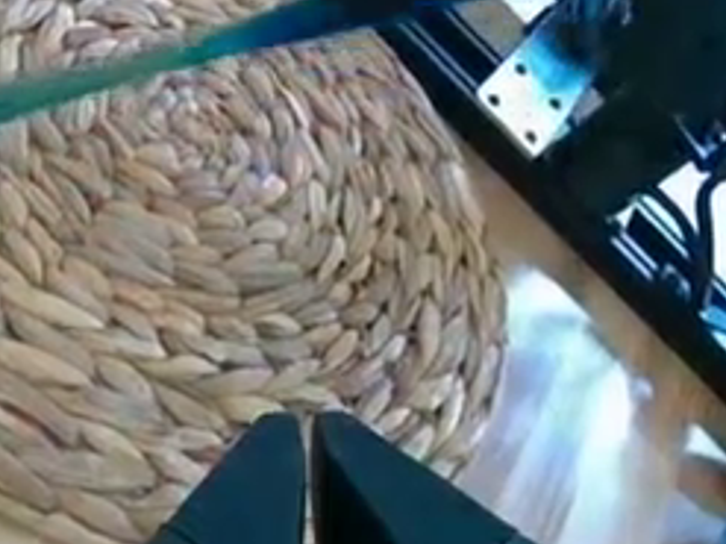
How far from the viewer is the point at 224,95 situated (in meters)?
0.439

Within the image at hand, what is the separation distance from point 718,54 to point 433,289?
0.219 meters

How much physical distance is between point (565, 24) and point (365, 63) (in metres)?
0.186

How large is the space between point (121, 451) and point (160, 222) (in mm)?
101

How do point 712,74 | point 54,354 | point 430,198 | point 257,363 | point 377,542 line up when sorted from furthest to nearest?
point 430,198 > point 257,363 > point 54,354 > point 712,74 > point 377,542

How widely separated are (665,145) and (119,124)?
0.980ft

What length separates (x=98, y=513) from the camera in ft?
0.956

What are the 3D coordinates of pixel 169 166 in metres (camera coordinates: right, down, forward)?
(-0.082, -0.044, 0.391)

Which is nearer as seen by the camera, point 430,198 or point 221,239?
point 221,239

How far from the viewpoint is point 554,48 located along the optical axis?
625 mm

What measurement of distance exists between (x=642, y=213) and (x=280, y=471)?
1.758 feet

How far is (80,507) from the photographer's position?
0.946 feet

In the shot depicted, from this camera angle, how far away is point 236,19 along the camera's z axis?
479 millimetres

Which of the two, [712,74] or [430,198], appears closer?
[712,74]

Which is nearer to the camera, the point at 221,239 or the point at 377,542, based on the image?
the point at 377,542

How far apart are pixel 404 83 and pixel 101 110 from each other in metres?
0.200

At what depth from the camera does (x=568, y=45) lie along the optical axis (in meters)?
0.639

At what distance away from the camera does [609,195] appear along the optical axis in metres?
0.556

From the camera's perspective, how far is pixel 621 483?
1.596 feet

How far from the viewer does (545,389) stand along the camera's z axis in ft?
1.589

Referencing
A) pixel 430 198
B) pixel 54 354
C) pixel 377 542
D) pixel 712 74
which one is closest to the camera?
pixel 377 542

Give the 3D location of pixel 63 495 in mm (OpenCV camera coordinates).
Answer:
(-94, 70, 286)

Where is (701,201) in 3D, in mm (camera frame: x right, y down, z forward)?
(190, -40, 586)
